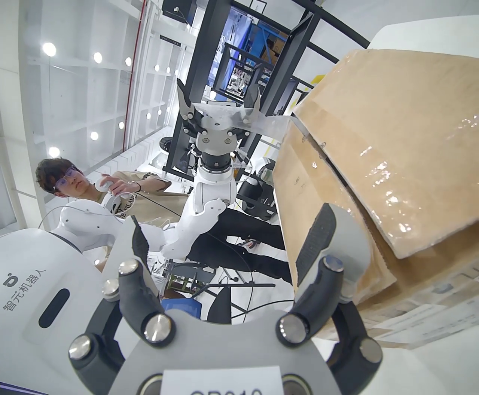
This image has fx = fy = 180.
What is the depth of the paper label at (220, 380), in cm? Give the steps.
Actual size ~ 3.1 cm
Edge pixels: (162, 380), (281, 380)
Apparent size = 281 - 162 = 119 px
Depth = focal length * actual size / apparent size = 180 * 3.1 / 119 = 4.7 cm
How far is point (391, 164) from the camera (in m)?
0.125
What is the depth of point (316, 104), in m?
0.262
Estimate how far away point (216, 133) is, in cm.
30.8
